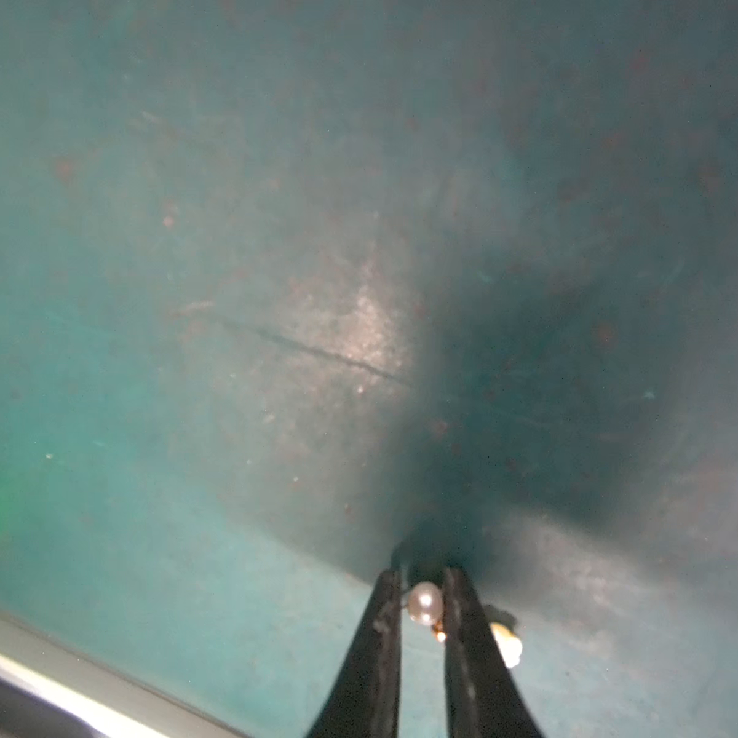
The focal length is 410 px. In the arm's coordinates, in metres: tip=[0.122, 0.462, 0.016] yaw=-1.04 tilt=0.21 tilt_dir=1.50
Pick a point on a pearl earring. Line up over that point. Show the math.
Pearl earring: pixel (424, 603)
Where the gripper would land: (411, 599)
Offset right in the image ≈ 0.003 m
Offset up in the image ≈ 0.002 m
Image right, in the arm's axes = (cos(yaw), sin(yaw)) = (cos(-1.04), sin(-1.04)) = (0.506, -0.862)
Image up, in the arm's axes = (-sin(yaw), cos(yaw)) = (0.862, 0.506)
Move = offset right × image right + offset up × image up = 0.003 × (0.506, -0.862) + 0.002 × (0.862, 0.506) = (0.003, -0.002) m
New position = tip + move = (0.122, 0.462) + (0.003, -0.002) = (0.125, 0.460) m
Distance to move = √(0.003² + (-0.002)²) = 0.004 m
Already lined up (within 0.02 m)? 0.004 < 0.02, so yes
